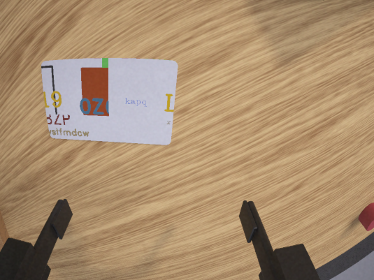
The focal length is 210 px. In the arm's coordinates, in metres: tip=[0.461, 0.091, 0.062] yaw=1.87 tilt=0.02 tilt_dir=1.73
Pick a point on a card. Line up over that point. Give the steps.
Card: pixel (110, 99)
Where the gripper would land: (155, 162)
Error right in the image ≈ -0.025 m
Error up in the image ≈ 0.047 m
Image right, in the arm's axes = (cos(yaw), sin(yaw)) = (cos(1.87), sin(1.87)) = (-0.295, 0.956)
Image up, in the arm's axes = (-sin(yaw), cos(yaw)) = (-0.956, -0.295)
Move = error right * image right + error up * image up = -0.025 * (-0.295, 0.956) + 0.047 * (-0.956, -0.295) = (-0.038, -0.038) m
New position = tip + move = (0.461, 0.091) + (-0.038, -0.038) = (0.423, 0.053) m
Length of the move = sqrt((-0.038)^2 + (-0.038)^2) = 0.054 m
Lined up already (within 0.02 m)? 0.054 >= 0.02, so no
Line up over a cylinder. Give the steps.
Cylinder: pixel (371, 216)
Where the gripper would land: (155, 162)
Error right in the image ≈ 0.279 m
Error up in the image ≈ -0.092 m
Image right, in the arm's axes = (cos(yaw), sin(yaw)) = (cos(1.87), sin(1.87)) = (-0.295, 0.956)
Image up, in the arm's axes = (-sin(yaw), cos(yaw)) = (-0.956, -0.295)
Move = error right * image right + error up * image up = 0.279 * (-0.295, 0.956) + (-0.092) * (-0.956, -0.295) = (0.006, 0.294) m
New position = tip + move = (0.461, 0.091) + (0.006, 0.294) = (0.467, 0.385) m
Length of the move = sqrt(0.006^2 + 0.294^2) = 0.294 m
Lined up already (within 0.02 m)? 0.294 >= 0.02, so no
